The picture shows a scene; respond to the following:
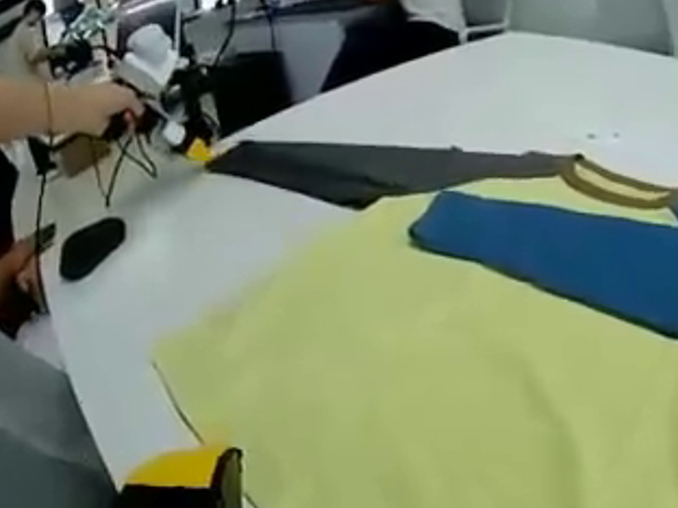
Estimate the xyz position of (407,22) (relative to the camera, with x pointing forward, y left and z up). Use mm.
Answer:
(1926, -256, 1071)

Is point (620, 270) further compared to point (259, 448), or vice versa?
point (620, 270)

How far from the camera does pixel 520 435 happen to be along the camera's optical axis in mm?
214

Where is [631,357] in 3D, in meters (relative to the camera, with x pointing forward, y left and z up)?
(0.230, -0.172, -0.065)

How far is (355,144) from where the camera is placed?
56.4 centimetres

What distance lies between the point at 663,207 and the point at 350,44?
1.946 metres

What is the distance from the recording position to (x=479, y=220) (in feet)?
1.213

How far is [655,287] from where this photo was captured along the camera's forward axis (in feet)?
0.865

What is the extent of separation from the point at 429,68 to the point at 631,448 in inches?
31.02

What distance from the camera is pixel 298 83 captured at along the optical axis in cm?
238.6

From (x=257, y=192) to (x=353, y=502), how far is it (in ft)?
1.221

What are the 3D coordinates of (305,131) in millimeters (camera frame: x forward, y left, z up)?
(639, 54, 171)

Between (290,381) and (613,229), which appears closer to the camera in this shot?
(290,381)

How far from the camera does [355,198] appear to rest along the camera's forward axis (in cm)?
45.0

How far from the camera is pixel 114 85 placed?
1.494 feet

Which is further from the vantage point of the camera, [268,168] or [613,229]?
[268,168]

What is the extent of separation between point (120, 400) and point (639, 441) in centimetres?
34.3

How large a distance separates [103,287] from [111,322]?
0.223 ft

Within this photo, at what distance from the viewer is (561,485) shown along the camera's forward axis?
0.185 meters

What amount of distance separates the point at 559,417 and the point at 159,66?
1.727 ft

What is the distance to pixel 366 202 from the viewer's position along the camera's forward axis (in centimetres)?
44.0

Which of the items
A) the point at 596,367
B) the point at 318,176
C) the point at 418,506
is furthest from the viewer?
the point at 318,176

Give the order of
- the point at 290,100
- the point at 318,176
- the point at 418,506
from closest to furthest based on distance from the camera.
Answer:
the point at 418,506 → the point at 318,176 → the point at 290,100
